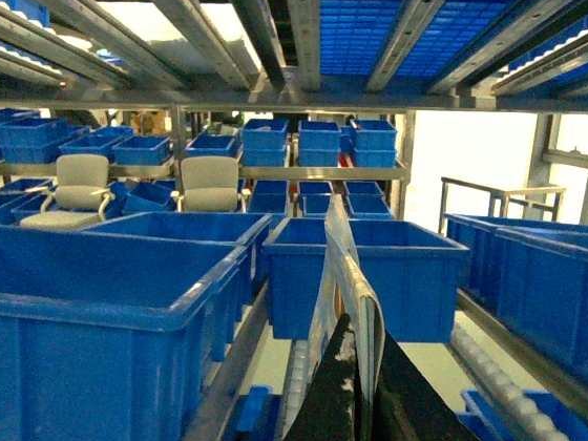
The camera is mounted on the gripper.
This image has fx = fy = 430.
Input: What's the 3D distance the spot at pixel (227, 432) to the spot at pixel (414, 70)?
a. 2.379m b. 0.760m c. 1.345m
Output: b
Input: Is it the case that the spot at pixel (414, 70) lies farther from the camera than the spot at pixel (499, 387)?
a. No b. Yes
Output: b
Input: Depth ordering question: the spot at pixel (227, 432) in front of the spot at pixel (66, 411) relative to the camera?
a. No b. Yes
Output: a
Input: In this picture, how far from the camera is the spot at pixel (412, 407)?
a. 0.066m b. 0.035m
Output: a
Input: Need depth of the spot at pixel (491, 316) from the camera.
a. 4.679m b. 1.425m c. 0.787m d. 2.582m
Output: c
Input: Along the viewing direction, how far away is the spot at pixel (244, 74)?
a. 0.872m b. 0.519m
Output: a
